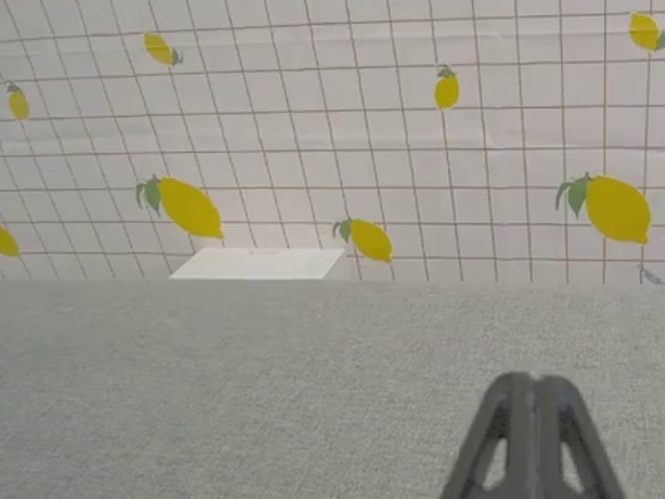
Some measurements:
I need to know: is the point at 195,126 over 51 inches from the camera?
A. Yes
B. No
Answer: B
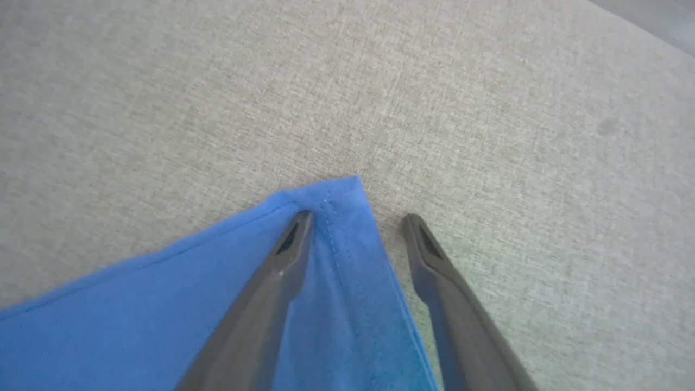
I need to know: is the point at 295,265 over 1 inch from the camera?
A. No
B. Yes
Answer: B
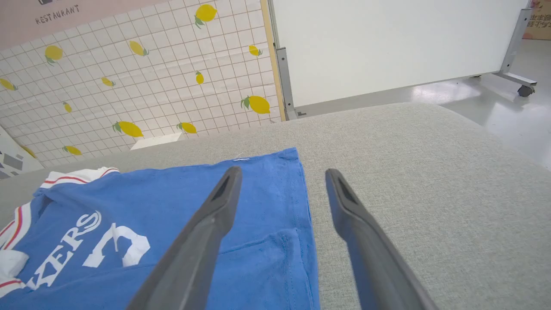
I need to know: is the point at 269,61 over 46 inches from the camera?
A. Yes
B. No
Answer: B
